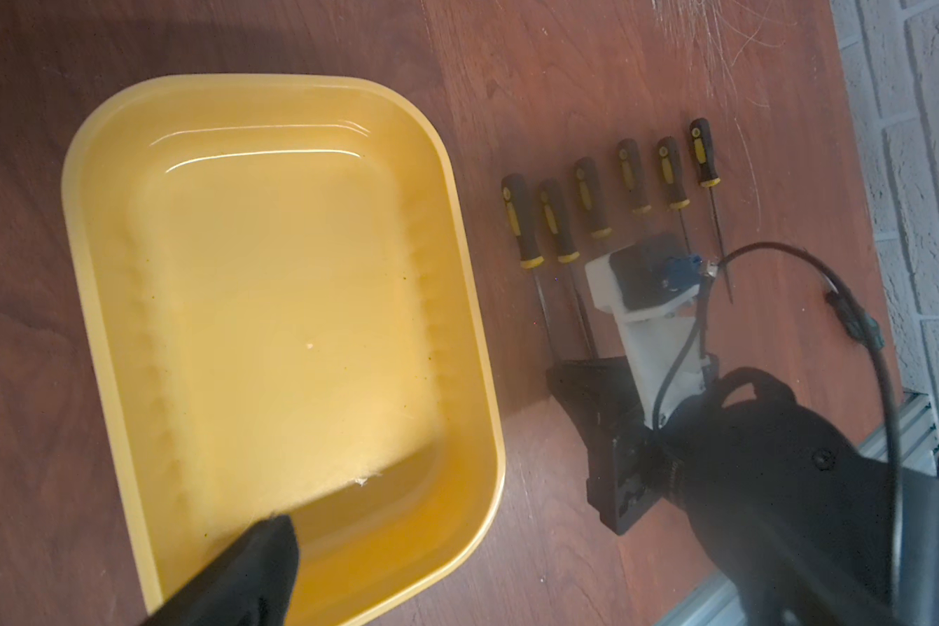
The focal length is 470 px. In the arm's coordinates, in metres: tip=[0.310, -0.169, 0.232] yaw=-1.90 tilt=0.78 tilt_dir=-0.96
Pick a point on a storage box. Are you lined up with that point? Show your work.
Storage box: at (74, 211)
Where the gripper would land if lowered vertically: (339, 396)
Gap right in the image ~ -0.112 m
Gap up in the image ~ 0.081 m
Image right, in the arm's axes = (cos(yaw), sin(yaw)) = (cos(-1.90), sin(-1.90)) = (-0.323, -0.946)
Image up, in the arm's axes = (-sin(yaw), cos(yaw)) = (0.946, -0.323)
Move = gap right * image right + gap up * image up = -0.112 * (-0.323, -0.946) + 0.081 * (0.946, -0.323) = (0.113, 0.080) m
Target = tip + move = (0.310, -0.169) + (0.113, 0.080) = (0.423, -0.089) m
Length of the move = sqrt(0.113**2 + 0.080**2) = 0.138 m
Lined up (within 0.02 m)? 0.138 >= 0.02, so no
